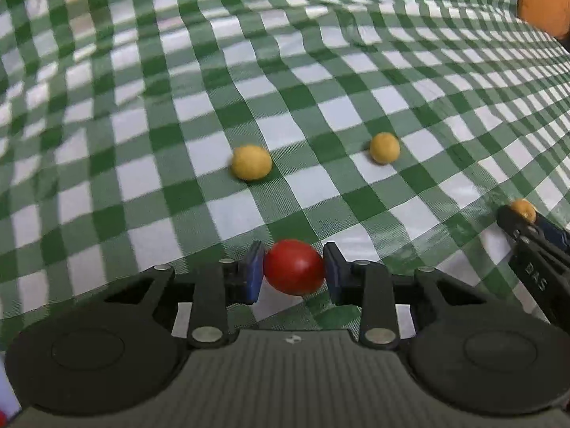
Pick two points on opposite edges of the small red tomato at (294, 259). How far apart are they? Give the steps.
Actual size ≈ 2.7 cm
Edges: (294, 239), (294, 295)
Size in pixels = 295 - 239 = 56 px
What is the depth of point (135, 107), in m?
0.23
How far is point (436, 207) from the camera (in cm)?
21.4
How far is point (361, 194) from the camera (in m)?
0.21
